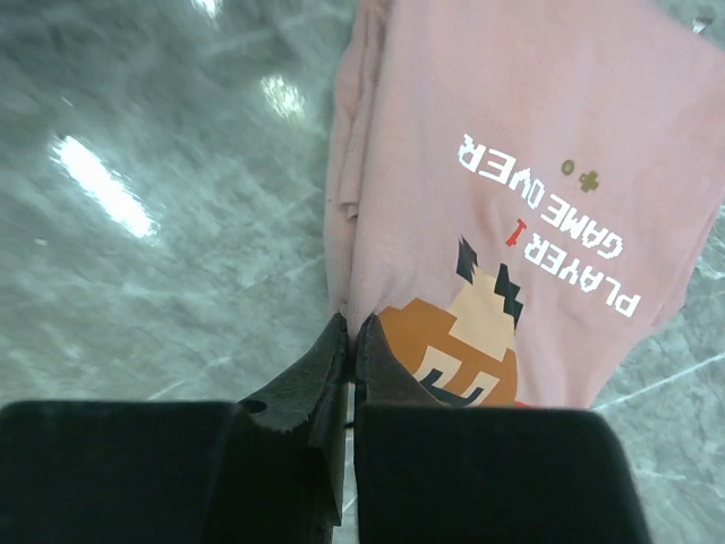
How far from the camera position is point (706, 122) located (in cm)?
24.0

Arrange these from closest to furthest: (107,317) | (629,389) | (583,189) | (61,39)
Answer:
(61,39)
(107,317)
(583,189)
(629,389)

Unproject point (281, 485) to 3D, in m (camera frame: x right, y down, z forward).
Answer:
(-0.010, 0.025, 0.051)

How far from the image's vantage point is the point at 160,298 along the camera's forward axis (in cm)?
20.7

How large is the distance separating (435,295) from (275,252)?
0.08 meters

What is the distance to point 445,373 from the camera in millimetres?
179

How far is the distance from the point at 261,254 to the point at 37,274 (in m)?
0.10

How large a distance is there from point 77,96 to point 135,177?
0.04 metres

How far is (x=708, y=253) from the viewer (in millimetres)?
282

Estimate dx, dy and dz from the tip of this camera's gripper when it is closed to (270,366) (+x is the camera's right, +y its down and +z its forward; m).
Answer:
(-0.046, 0.031, 0.077)

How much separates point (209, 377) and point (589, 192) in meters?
0.21

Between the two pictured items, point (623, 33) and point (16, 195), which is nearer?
point (16, 195)

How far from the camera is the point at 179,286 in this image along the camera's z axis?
0.21m

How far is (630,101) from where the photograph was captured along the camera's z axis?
0.23 meters

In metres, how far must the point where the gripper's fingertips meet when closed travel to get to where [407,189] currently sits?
0.07

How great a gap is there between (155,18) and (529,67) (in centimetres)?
16.8

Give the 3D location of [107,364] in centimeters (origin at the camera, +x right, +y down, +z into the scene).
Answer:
(-12.4, 4.4, 20.7)

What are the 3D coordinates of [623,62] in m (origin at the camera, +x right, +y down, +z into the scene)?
(0.127, -0.104, 0.222)

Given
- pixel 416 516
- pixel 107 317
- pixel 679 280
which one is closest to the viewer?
pixel 416 516

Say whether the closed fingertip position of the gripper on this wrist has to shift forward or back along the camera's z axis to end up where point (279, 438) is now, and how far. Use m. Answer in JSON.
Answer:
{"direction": "back", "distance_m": 0.107}

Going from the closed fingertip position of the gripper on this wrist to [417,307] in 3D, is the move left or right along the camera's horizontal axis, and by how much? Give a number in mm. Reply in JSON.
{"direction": "right", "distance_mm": 24}

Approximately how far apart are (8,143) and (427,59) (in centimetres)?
17.9

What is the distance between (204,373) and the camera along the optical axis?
0.22 m

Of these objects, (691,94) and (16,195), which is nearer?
(16,195)

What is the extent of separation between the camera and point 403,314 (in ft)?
0.58

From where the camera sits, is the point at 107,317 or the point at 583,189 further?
the point at 583,189

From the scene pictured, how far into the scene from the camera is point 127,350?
20.8 centimetres
